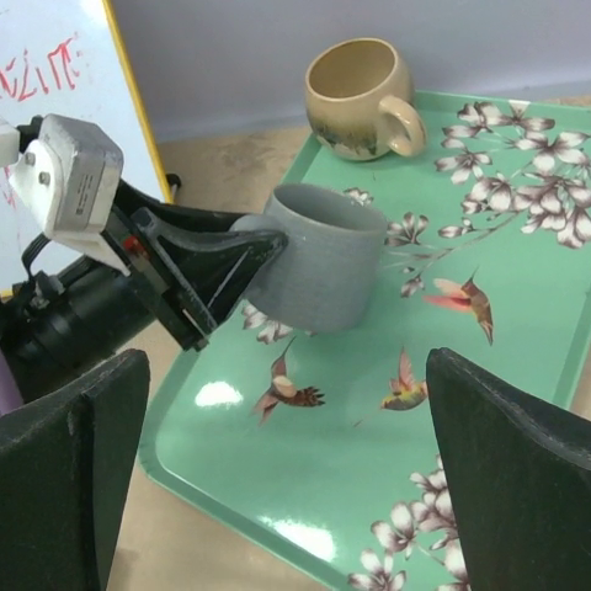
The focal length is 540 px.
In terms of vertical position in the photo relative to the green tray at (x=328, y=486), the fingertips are further up.
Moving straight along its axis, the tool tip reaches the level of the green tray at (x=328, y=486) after 6.1 centimeters.
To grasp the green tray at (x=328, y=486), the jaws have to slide right.
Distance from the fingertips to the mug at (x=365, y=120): 37.2 centimeters.
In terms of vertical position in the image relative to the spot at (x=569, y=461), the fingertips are further up.
